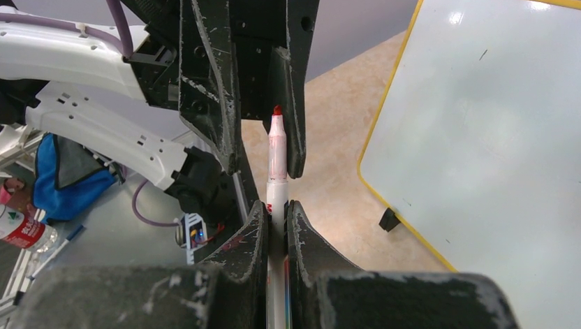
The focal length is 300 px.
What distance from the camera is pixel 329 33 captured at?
2.384ft

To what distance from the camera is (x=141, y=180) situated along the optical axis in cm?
72.9

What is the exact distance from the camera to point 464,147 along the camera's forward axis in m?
0.323

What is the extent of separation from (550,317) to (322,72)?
664 mm

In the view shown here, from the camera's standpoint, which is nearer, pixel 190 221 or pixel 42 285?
pixel 42 285

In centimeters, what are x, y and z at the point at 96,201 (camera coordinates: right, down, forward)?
(-48.7, 9.3, 74.7)

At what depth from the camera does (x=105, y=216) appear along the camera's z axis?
69.6cm

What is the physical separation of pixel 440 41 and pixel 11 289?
0.914 meters

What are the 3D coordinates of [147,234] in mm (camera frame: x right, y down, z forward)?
(-290, 142, 609)

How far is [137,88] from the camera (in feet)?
0.991

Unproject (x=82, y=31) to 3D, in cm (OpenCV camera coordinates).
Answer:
(-20.3, -13.0, 29.2)

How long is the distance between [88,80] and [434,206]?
413 mm

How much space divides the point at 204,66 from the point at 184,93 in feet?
0.064

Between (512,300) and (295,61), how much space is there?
0.318 metres

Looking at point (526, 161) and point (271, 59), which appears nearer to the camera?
point (271, 59)

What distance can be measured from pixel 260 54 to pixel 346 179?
14.54 inches

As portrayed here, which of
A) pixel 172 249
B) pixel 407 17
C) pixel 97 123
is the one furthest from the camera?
pixel 407 17

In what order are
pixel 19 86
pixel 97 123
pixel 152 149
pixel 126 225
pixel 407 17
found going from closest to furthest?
pixel 19 86 < pixel 97 123 < pixel 152 149 < pixel 126 225 < pixel 407 17

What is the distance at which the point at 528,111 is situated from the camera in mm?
267

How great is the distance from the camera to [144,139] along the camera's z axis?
1.424ft

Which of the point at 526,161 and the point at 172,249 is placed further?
the point at 172,249

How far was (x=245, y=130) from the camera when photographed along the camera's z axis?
27.89 inches

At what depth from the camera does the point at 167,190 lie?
460 millimetres
